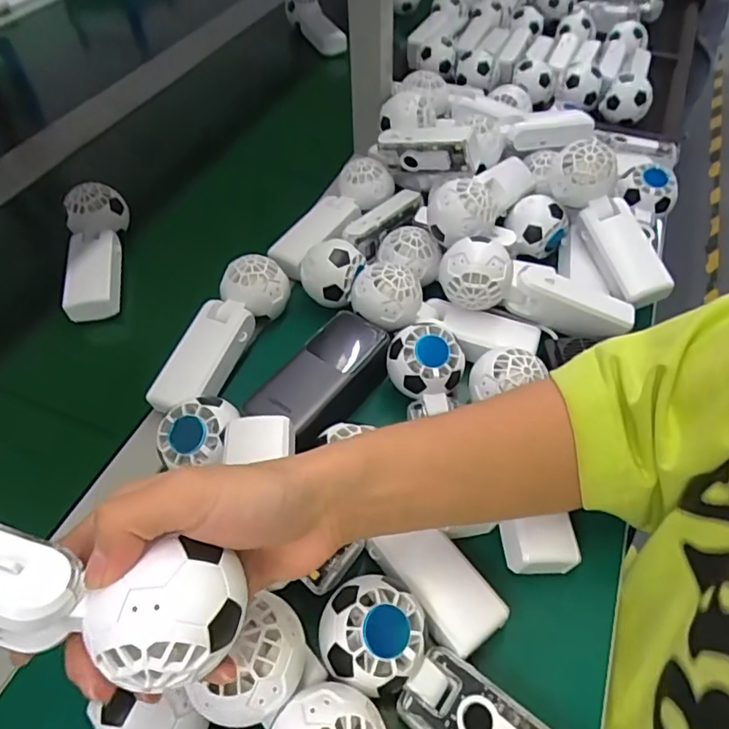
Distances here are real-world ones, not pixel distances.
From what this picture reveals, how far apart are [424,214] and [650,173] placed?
0.247 meters

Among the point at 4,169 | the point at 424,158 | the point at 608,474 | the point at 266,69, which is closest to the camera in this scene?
the point at 608,474

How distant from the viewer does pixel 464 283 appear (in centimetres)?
45.1

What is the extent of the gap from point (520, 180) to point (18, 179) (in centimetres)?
103.2

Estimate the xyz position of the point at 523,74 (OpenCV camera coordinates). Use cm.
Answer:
(20.3, -37.1, 68.2)

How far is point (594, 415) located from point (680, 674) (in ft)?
0.463

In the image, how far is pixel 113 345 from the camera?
0.540 metres

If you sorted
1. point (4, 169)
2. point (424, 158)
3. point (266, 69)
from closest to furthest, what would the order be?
point (424, 158), point (266, 69), point (4, 169)

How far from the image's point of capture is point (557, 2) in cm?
88.5

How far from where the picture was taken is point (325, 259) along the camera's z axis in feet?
1.589

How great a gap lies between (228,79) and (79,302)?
65.7cm

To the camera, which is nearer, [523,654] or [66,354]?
[523,654]

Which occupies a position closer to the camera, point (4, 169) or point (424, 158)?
point (424, 158)

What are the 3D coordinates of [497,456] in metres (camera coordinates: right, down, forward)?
(0.076, 0.053, 0.305)

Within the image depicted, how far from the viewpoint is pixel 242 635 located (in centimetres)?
27.2

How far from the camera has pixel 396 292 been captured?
46.0cm

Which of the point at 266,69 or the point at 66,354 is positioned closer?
the point at 66,354

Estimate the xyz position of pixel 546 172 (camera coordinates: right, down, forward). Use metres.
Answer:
(0.198, -0.208, 0.578)

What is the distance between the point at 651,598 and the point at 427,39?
75.0cm

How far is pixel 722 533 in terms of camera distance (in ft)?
0.891

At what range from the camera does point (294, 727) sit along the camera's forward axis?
26.8 centimetres

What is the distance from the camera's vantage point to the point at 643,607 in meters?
0.338

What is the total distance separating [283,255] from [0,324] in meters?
0.958
